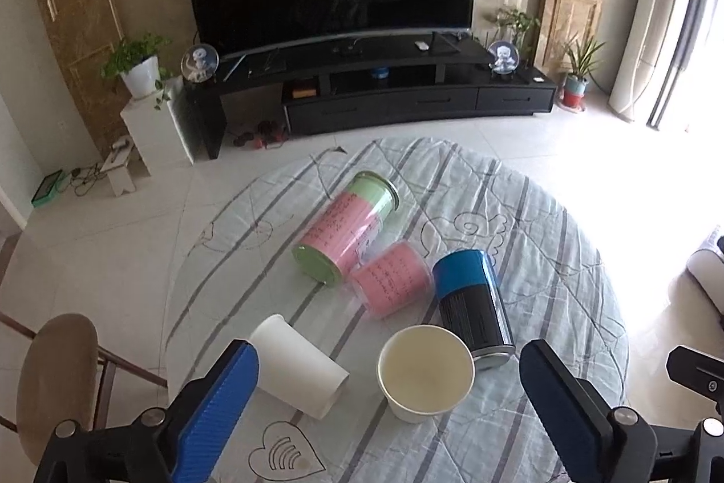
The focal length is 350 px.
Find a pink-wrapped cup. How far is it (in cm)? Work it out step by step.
Pixel: (395, 278)
Edge pixels: (361, 301), (422, 259)
Apparent size = sqrt((422 - 361)^2 + (301 - 259)^2) = 74 px
True size ≈ 7.3 cm
Distance from the camera = focal length * true size / apparent size = 350 * 7.3 / 74 = 34.5 cm
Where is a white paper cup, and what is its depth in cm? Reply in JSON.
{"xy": [424, 363], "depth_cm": 25.6}
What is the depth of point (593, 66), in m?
2.04
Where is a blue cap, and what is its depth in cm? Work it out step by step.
Pixel: (465, 268)
Edge pixels: (434, 278), (491, 265)
Apparent size = sqrt((491 - 434)^2 + (278 - 265)^2) = 58 px
True size ≈ 5.9 cm
Distance from the camera = focal length * true size / apparent size = 350 * 5.9 / 58 = 35.6 cm
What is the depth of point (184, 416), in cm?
7.0
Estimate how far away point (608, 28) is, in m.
1.77
